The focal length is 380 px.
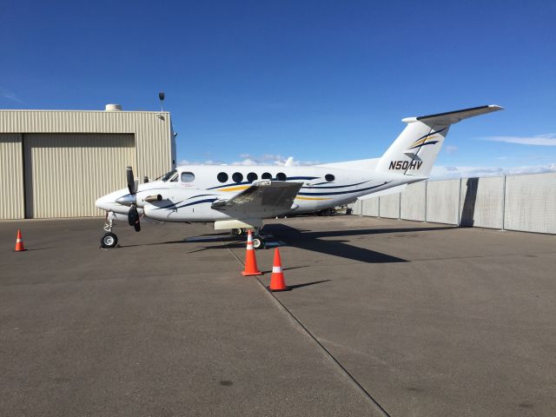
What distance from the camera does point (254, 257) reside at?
829cm

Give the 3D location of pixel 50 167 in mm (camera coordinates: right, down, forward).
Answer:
(-18318, -3327, 30750)

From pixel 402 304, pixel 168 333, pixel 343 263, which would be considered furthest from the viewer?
pixel 343 263

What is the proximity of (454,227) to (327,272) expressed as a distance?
14.3 metres

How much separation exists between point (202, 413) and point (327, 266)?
20.9 ft

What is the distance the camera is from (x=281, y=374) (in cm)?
362

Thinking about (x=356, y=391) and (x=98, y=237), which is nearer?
(x=356, y=391)

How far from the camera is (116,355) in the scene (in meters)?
4.11

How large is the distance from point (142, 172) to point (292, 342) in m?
29.1

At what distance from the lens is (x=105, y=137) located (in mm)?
31328

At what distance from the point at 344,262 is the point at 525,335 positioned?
5095mm

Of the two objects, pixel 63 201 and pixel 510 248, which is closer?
pixel 510 248

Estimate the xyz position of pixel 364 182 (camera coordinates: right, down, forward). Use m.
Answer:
(3.49, -1.07, 15.38)

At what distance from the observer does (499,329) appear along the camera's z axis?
15.7 feet

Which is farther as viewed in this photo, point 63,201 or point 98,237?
point 63,201

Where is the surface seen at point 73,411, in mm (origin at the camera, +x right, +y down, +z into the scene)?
(-1628, 1614, 3035)

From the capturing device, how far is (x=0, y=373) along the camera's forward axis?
3717 mm

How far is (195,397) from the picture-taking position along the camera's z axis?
3213mm

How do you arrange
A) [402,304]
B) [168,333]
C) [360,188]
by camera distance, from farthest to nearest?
1. [360,188]
2. [402,304]
3. [168,333]

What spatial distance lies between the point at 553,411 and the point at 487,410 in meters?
0.51

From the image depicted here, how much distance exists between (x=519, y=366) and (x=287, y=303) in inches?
125

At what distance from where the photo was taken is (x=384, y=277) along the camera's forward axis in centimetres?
781

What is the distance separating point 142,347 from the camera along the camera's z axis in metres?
4.33
